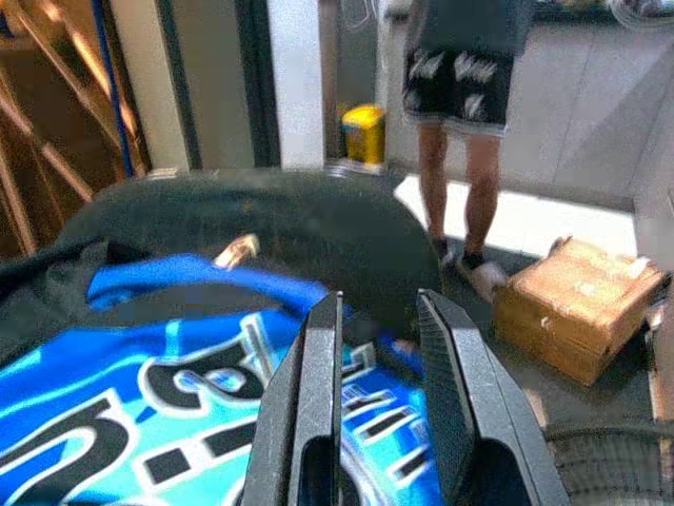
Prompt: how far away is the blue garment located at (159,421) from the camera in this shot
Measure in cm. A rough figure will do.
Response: 17

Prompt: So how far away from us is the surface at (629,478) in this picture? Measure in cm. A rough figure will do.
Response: 38

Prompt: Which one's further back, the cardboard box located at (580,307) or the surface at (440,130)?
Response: surface at (440,130)

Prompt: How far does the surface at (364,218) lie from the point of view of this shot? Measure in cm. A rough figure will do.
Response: 44

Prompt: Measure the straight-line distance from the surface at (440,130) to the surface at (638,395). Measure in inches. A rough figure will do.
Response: 32

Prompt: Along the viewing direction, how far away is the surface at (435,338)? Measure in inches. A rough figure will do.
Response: 4

